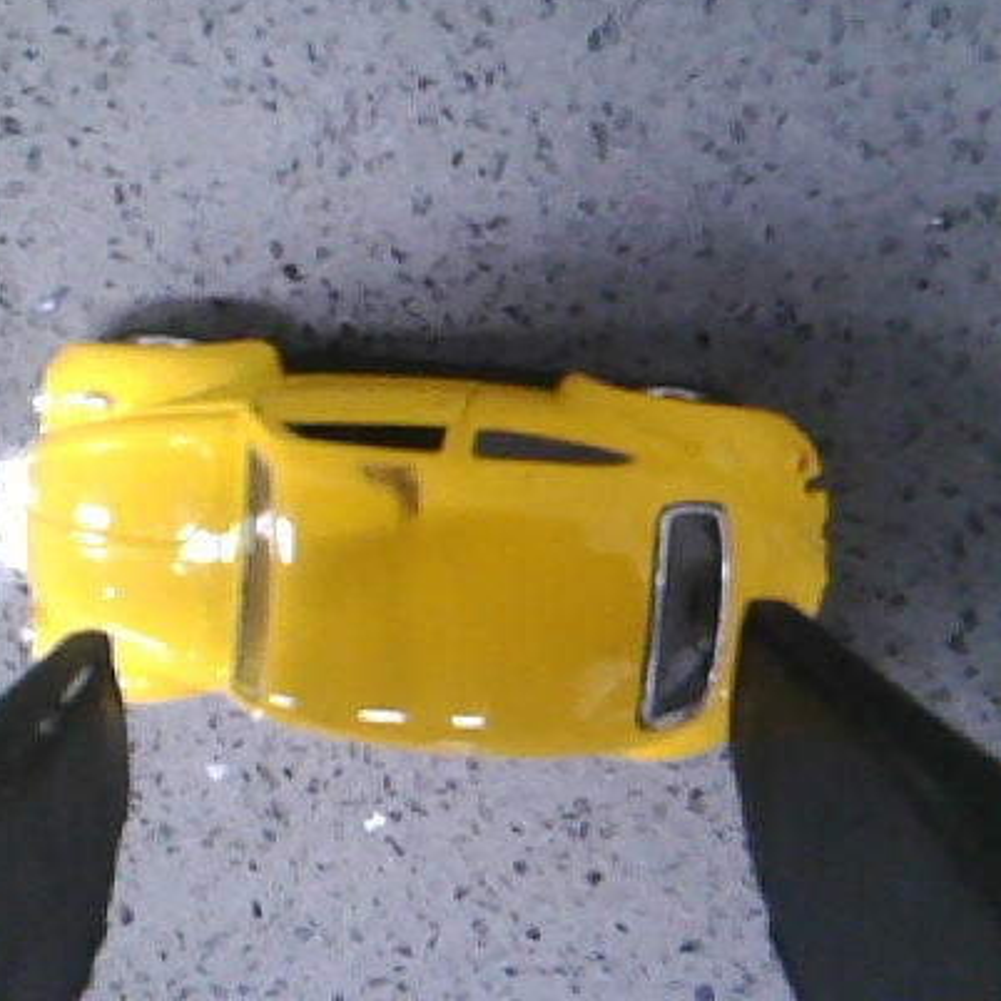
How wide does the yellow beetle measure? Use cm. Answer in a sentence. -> The physical width of the yellow beetle comes out to 4.5 cm.
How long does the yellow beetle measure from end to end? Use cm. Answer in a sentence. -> A ruler laid along the yellow beetle would read about 9.9 cm.
